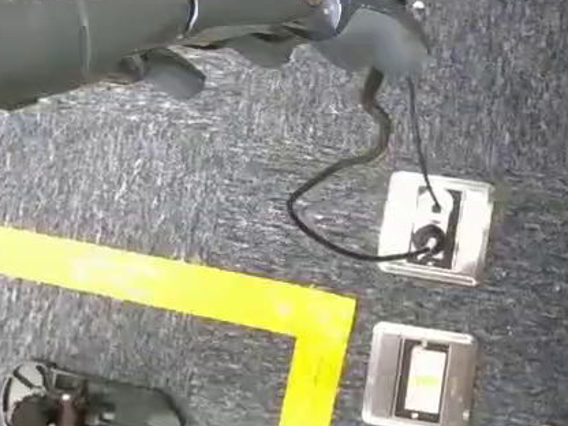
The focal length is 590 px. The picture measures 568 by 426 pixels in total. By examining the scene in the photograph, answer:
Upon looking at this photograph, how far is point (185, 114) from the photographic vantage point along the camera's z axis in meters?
0.75

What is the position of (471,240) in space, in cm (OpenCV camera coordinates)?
(21.5, 3.3, 67.1)

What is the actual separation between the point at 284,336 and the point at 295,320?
0.02 meters

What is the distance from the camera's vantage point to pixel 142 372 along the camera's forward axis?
0.73 m

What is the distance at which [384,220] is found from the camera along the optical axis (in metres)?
0.69

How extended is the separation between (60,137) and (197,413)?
40.0 cm

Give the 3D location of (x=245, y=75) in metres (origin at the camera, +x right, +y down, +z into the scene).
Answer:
(-0.048, -0.169, 0.743)

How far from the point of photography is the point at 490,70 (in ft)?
2.25

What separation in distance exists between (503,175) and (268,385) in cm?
37.0

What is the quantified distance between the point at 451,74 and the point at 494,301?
0.875ft

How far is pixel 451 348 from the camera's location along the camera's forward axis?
0.67 meters

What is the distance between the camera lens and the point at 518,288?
65.8cm

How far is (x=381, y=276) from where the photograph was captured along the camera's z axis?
2.260 ft

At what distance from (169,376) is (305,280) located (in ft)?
0.69

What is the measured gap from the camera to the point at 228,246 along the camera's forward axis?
72.8cm

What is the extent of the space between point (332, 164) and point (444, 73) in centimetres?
16.7

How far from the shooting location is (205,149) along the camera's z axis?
74.4 cm

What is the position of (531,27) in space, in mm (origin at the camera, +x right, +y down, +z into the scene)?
(282, -210, 681)
